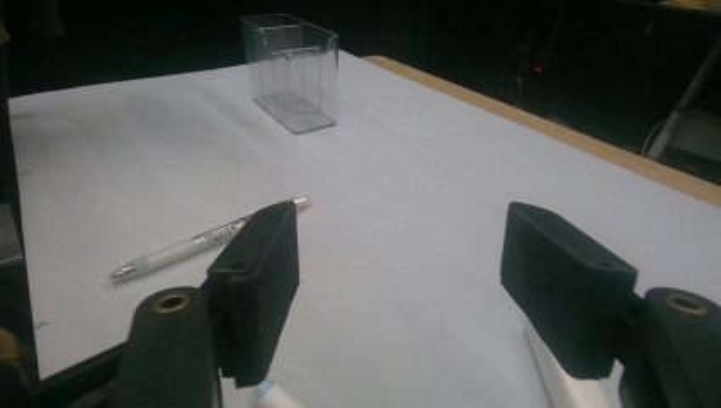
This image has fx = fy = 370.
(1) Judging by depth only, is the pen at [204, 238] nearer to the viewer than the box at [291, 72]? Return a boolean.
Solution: true
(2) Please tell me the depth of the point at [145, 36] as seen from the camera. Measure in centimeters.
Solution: 56.9 cm
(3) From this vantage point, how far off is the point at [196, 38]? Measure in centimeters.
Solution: 62.7 cm
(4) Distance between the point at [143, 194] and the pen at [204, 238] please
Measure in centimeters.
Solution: 9.7 cm
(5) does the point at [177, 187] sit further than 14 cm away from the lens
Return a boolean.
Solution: true
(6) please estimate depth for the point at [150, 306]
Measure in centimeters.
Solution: 6.1 cm
